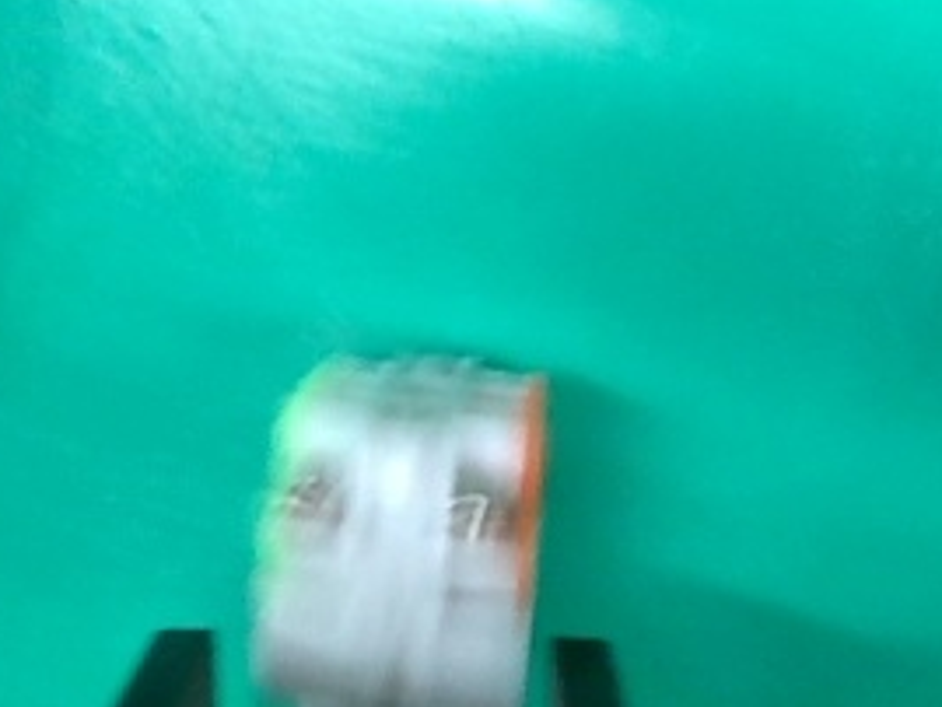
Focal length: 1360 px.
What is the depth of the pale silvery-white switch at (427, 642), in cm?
15.7
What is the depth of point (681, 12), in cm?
17.5
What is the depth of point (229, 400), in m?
0.20
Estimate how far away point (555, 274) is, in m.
0.18
